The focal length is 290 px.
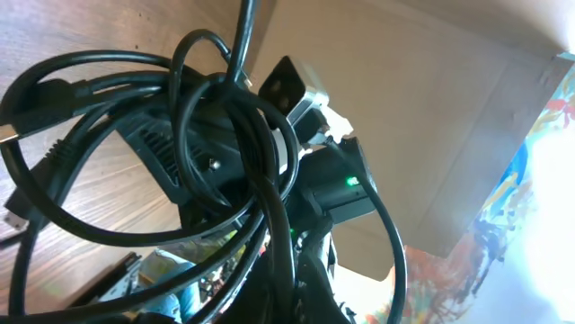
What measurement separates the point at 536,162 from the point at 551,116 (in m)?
0.324

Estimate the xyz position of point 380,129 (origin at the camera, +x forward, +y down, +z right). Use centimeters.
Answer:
(83.9, -9.7, 26.6)

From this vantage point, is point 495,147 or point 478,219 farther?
point 478,219

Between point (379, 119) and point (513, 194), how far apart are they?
1.940 m

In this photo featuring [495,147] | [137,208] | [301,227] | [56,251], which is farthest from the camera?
[495,147]

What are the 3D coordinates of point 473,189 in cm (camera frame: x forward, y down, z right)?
(85.1, 7.8, 54.4)

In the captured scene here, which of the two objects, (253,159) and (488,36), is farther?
(488,36)

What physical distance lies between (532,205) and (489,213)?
0.284m

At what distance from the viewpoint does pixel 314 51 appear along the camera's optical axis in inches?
32.06

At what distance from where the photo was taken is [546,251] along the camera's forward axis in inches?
85.19

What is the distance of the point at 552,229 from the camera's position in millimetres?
2119

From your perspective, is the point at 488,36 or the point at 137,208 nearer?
the point at 137,208

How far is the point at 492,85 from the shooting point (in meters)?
0.763

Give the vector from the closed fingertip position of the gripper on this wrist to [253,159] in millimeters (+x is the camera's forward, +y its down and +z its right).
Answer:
(30, -35, -14)

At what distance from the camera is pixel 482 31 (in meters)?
0.734

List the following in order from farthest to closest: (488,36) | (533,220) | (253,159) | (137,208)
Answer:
(533,220) > (488,36) > (137,208) > (253,159)

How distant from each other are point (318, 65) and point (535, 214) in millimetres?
2267

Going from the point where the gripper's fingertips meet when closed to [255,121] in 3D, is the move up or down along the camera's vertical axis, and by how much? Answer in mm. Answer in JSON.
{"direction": "up", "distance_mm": 51}

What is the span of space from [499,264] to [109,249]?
2.726 m

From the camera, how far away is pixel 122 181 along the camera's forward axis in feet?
1.465

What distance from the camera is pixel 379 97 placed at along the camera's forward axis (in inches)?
32.18

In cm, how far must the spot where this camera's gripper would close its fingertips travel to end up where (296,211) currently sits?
20.4

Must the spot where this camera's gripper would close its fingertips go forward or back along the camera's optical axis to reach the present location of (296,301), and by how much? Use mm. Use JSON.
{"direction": "back", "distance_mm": 26}

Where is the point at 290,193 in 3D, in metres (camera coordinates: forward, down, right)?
(0.285, 0.029, 0.002)

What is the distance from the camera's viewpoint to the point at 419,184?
0.868 meters

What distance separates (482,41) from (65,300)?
40.45 inches

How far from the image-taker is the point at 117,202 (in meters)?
0.458
